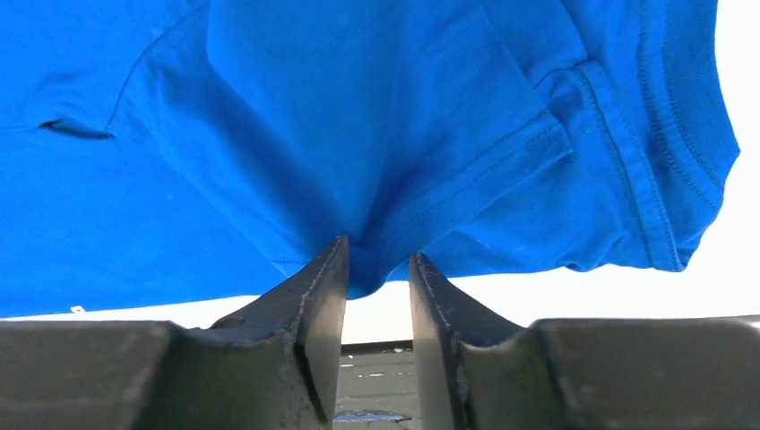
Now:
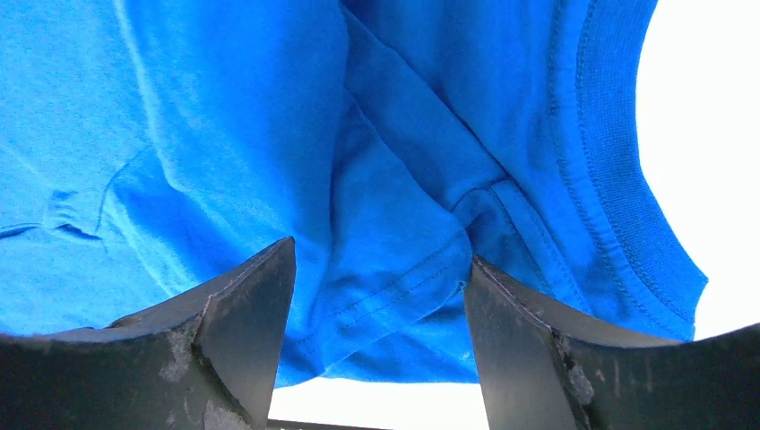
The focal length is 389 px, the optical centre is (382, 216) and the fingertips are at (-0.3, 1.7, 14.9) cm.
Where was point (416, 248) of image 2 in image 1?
[493, 128]
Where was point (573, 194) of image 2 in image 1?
[642, 72]
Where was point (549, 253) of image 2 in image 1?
[627, 133]
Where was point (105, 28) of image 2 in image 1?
out of view
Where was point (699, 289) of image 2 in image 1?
[733, 159]
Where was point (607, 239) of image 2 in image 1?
[664, 116]
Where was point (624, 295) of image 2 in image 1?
[672, 166]
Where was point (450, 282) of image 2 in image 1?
[528, 160]
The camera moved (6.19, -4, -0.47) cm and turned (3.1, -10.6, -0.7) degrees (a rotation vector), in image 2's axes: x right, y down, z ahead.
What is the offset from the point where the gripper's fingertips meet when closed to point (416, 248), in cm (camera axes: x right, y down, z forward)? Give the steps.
Same point in image 1: (493, 128)
Lens distortion: small
Corrected for the turn = (493, 128) rotated by (-3.1, 10.6, 0.7) degrees = (575, 146)
Parallax in x = 575 − 416 = 159 px
Pixels from centre = 575 − 382 = 193 px
Depth = (focal length × move right − pixels from centre × move ahead) ÷ parallax = (389 × 6.19 − 193 × (-0.47)) ÷ 159 = (2407.91 − (-90.71)) ÷ 159 = 2498.62 ÷ 159 = 15.7 cm
Right of the camera = (x − centre x) × depth ÷ focal length = (416 − 382) × 15.7 ÷ 389 = 1.4 cm
Down from the camera = (y − centre y) × depth ÷ focal length = (248 − 216) × 15.7 ÷ 389 = 1.3 cm
Offset = (right, down, depth) − fingertips = (1.4, 1.3, 15.7) − (-0.3, 1.7, 14.9) = (1.7, -0.4, 0.8) cm
Between the fingers? maybe
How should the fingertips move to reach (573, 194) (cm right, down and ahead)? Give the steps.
Same point in image 1: (642, 72)
Lens distortion: small
Corrected for the turn = (642, 72) rotated by (-3.1, 10.6, 0.7) degrees = (757, 79)
Parallax in x = 757 − 573 = 184 px
Pixels from centre = 757 − 382 = 375 px
Depth = (focal length × move right − pixels from centre × move ahead) ÷ parallax = (389 × 6.19 − 375 × (-0.47)) ÷ 184 = (2407.91 − (-176.25)) ÷ 184 = 2584.16 ÷ 184 = 14.0 cm
Right of the camera = (x − centre x) × depth ÷ focal length = (573 − 382) × 14.0 ÷ 389 = 6.9 cm
Down from the camera = (y − centre y) × depth ÷ focal length = (194 − 216) × 14.0 ÷ 389 = -0.8 cm
Offset = (right, down, depth) − fingertips = (6.9, -0.8, 14.0) − (-0.3, 1.7, 14.9) = (7.2, -2.5, -0.9) cm
Between the fingers? no
